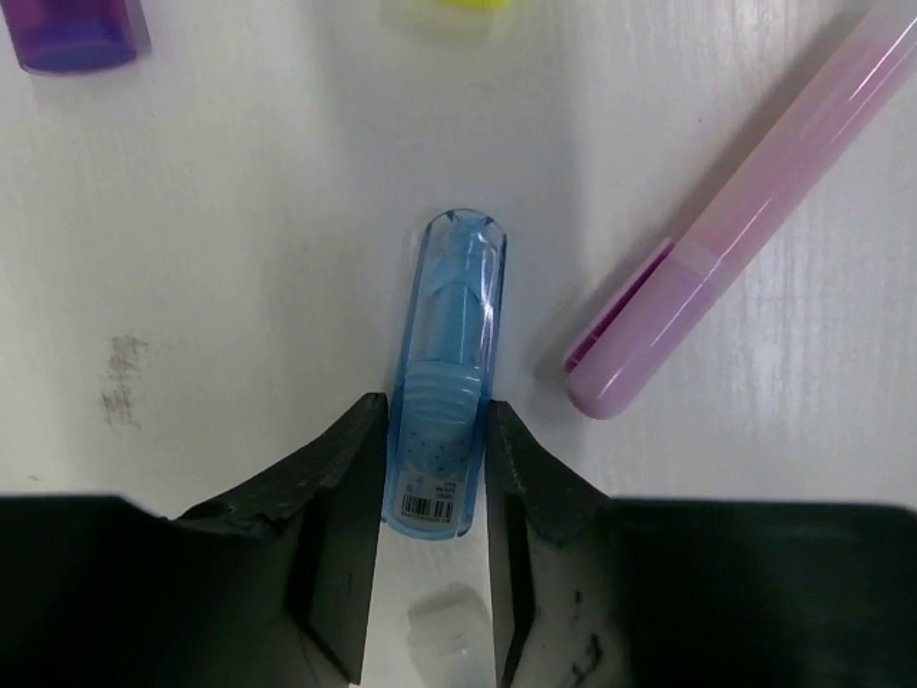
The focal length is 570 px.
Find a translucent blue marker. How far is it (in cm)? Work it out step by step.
Position in the image: (444, 380)
Edges: (423, 538), (465, 211)
Apparent span = sqrt((465 - 423)^2 + (538 - 211)^2) = 330 px
Physical span: about 8.2 cm
Depth = focal length * physical span / apparent span = 570 * 8.2 / 330 = 14.2 cm
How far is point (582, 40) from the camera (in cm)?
13.2
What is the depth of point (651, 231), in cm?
14.1
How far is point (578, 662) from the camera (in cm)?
4.3
